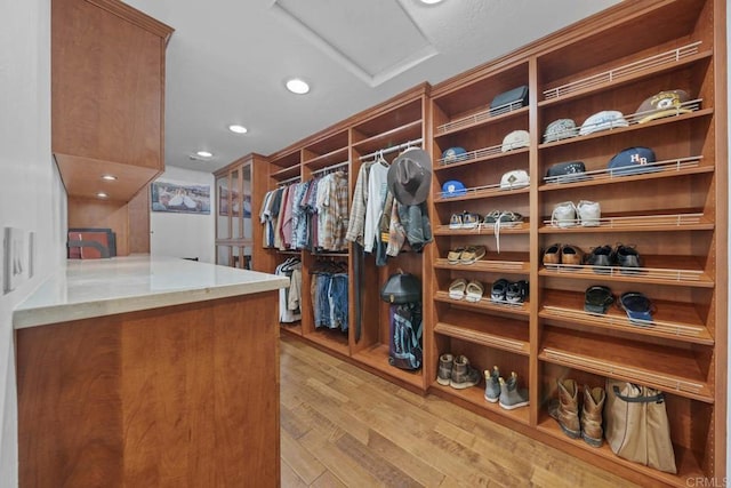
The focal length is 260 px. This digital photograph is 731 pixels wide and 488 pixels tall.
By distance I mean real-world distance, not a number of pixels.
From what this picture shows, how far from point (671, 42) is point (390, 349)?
2386 mm

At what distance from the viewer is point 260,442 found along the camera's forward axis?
828 millimetres

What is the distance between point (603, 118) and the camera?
1.29m

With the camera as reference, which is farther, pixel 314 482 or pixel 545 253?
pixel 545 253

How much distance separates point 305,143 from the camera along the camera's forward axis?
8.82ft

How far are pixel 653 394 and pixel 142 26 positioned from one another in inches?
113

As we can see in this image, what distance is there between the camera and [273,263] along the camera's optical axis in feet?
11.1

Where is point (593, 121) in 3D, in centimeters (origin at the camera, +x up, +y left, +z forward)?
(62, -115, 132)

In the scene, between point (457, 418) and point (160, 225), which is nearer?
point (457, 418)

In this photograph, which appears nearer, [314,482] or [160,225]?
[314,482]

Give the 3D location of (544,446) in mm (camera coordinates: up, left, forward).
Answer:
(-1071, -947, 1385)

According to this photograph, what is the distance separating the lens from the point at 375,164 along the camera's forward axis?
82.1 inches

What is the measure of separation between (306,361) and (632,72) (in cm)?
284

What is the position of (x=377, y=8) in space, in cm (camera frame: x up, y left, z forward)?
(110, -6, 123)

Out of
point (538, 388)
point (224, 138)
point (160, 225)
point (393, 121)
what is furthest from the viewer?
point (160, 225)

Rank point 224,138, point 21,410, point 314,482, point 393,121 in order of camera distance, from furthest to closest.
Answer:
point 224,138, point 393,121, point 314,482, point 21,410

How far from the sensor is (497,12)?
1.20 metres

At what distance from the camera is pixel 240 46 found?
1.43 meters

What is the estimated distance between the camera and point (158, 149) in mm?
1225

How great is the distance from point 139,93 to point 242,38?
22.8 inches

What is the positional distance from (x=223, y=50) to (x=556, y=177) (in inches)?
77.4

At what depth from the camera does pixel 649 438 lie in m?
1.17

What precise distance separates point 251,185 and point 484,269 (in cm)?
277
